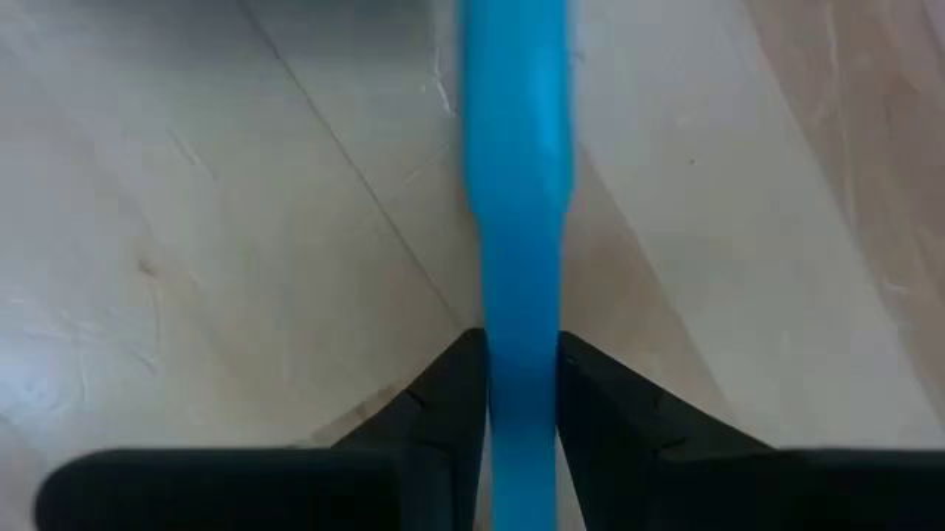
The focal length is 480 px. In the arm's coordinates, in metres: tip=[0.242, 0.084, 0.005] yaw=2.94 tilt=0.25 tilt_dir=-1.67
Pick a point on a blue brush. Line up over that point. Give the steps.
Blue brush: at (517, 221)
Spot straight below the gripper: (517, 347)
Error right in the picture ≈ -0.002 m
Error up in the picture ≈ 0.029 m
Picture right, in the arm's axes = (cos(yaw), sin(yaw)) = (cos(2.94), sin(2.94)) = (-0.980, 0.200)
Picture up, in the arm's axes = (-sin(yaw), cos(yaw)) = (-0.200, -0.980)
Move = error right × picture right + error up × picture up = -0.002 × (-0.980, 0.200) + 0.029 × (-0.200, -0.980) = (-0.004, -0.029) m
Target = tip + move = (0.242, 0.084) + (-0.004, -0.029) = (0.238, 0.055) m
Distance to move = √((-0.004)² + (-0.029)²) = 0.029 m
Already lined up (within 0.02 m)? 0.029 ≥ 0.02, so no
